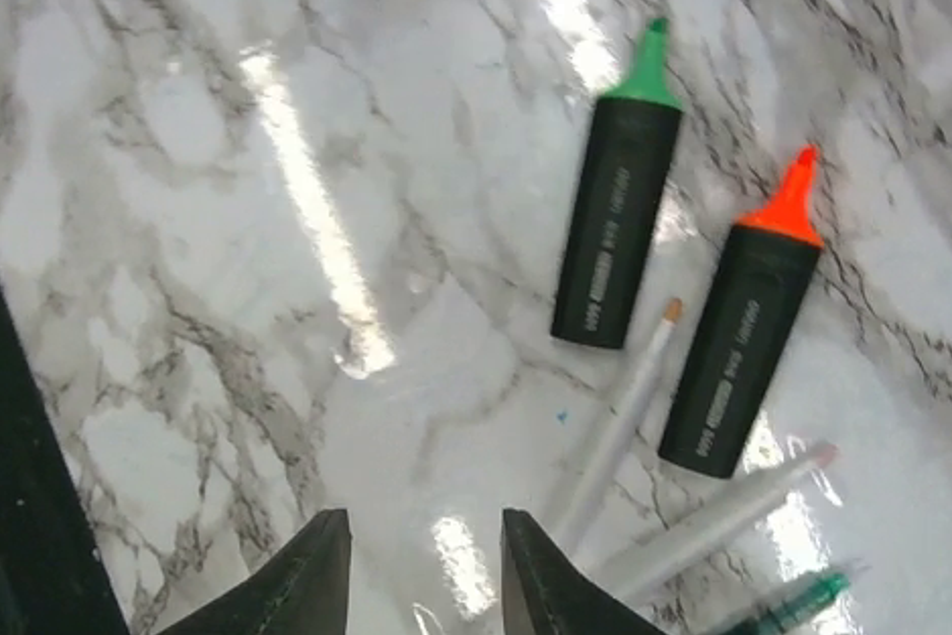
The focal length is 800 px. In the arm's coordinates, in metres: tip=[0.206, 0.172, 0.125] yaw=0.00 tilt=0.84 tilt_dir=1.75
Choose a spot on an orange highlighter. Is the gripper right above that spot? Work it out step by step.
Orange highlighter: at (739, 339)
Going straight down, the gripper lands at: (507, 466)
Error right in the picture: about 0.070 m
Error up in the picture: about 0.039 m
Picture right, in the arm's axes = (cos(yaw), sin(yaw)) = (cos(0.00), sin(0.00)) = (1.000, 0.000)
Picture up, in the arm's axes = (-sin(yaw), cos(yaw)) = (0.000, 1.000)
Move = error right * picture right + error up * picture up = 0.070 * (1.000, 0.000) + 0.039 * (0.000, 1.000) = (0.070, 0.039) m
Goal = tip + move = (0.206, 0.172) + (0.070, 0.039) = (0.276, 0.211) m
Length of the move = sqrt(0.070^2 + 0.039^2) = 0.080 m
Lined up (within 0.02 m)? 0.080 >= 0.02, so no
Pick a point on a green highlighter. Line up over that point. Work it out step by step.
Green highlighter: at (618, 224)
Going straight down, the gripper lands at: (507, 466)
Error right in the picture: about 0.036 m
Error up in the picture: about 0.074 m
Picture right, in the arm's axes = (cos(yaw), sin(yaw)) = (cos(0.00), sin(0.00)) = (1.000, 0.000)
Picture up, in the arm's axes = (-sin(yaw), cos(yaw)) = (0.000, 1.000)
Move = error right * picture right + error up * picture up = 0.036 * (1.000, 0.000) + 0.074 * (0.000, 1.000) = (0.036, 0.074) m
Goal = tip + move = (0.206, 0.172) + (0.036, 0.074) = (0.242, 0.246) m
Length of the move = sqrt(0.036^2 + 0.074^2) = 0.082 m
Lined up before the move (within 0.02 m)? 0.082 >= 0.02, so no
